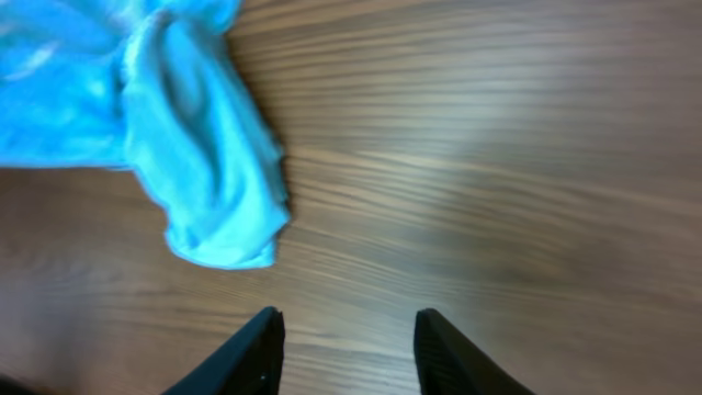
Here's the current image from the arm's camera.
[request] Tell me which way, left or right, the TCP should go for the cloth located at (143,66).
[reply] Left for the cloth.
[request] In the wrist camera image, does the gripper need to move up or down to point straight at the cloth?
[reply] Up, toward the cloth.
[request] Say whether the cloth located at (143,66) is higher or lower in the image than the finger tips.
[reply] In the image, the cloth located at (143,66) appears higher than the finger tips.
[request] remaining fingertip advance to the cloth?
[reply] About 20.6 cm.
